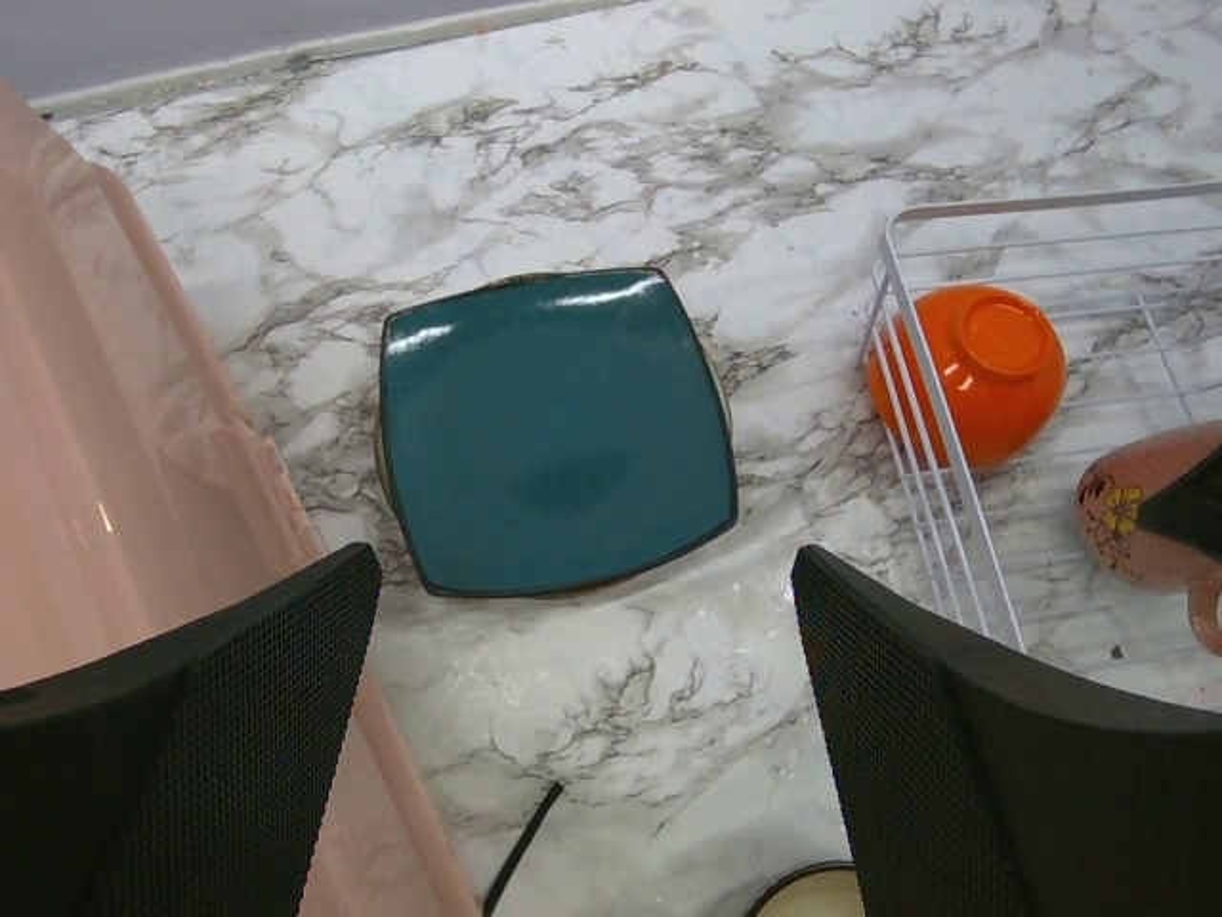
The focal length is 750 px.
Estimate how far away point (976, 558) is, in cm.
44.0
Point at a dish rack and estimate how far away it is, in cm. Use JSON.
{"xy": [1121, 266], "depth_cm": 47.5}
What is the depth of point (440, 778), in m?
0.385
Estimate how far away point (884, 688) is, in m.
0.100
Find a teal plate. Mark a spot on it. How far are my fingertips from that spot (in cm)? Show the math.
Where the fingertips would meet: at (584, 562), depth ≈ 14.9 cm
Teal plate: at (558, 457), depth ≈ 41.2 cm
Forward = object depth − fingertip depth = 41.2 − 14.9 = 26.3 cm
Right of the fingertips ≈ -2.5 cm
Down from the fingertips ≈ -2.4 cm
Total distance = √(forward² + right² + down²) = √(26.3² + (-2.5)² + (-2.4)²) = 26.5 cm
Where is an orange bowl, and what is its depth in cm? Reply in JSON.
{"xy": [999, 358], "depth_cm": 39.3}
